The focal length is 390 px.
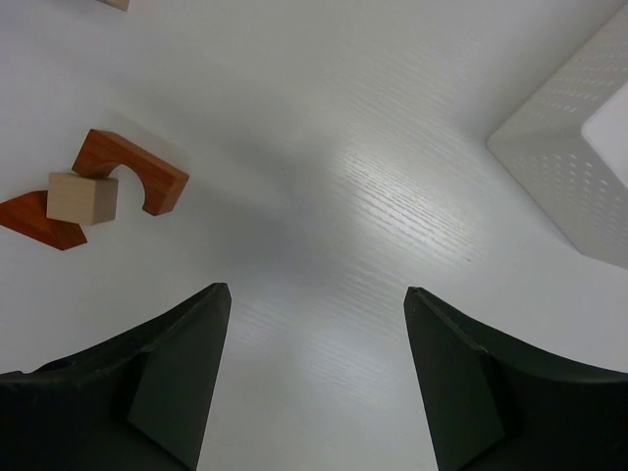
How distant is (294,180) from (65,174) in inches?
5.74

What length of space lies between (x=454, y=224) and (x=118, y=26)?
0.264 metres

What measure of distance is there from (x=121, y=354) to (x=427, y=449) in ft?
0.981

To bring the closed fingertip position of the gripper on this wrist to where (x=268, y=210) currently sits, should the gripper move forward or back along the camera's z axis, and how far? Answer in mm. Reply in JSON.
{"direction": "forward", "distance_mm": 124}

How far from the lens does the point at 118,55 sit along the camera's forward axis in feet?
0.831

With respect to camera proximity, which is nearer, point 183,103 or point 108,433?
point 108,433

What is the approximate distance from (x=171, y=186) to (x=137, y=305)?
0.329 ft

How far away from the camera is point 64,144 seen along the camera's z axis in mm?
263

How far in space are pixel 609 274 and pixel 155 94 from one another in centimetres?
35.1

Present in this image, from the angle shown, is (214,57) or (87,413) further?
(214,57)

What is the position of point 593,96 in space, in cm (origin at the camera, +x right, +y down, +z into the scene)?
(13.1, -6.9, 18.4)

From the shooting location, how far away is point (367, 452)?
1.015 ft

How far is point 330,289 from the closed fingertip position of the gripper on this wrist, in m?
0.137

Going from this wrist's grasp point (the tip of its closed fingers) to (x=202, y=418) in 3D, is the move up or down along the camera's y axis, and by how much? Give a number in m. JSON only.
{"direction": "down", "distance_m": 0.033}

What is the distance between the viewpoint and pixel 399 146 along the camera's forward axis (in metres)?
0.267

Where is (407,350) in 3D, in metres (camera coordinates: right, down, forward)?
(0.066, 0.084, 0.294)

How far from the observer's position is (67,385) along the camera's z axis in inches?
2.21

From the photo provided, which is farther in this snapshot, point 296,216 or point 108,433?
point 296,216

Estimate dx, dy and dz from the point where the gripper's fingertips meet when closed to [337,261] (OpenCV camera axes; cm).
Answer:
(1.4, -0.6, 13.2)

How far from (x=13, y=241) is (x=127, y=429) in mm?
277

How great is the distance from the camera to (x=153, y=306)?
0.285 m

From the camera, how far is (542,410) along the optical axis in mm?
58

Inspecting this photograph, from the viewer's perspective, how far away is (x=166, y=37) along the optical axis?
25.2 cm

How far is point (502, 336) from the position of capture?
94 millimetres

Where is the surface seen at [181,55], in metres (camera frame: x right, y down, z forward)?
(-0.093, -0.123, 0.254)
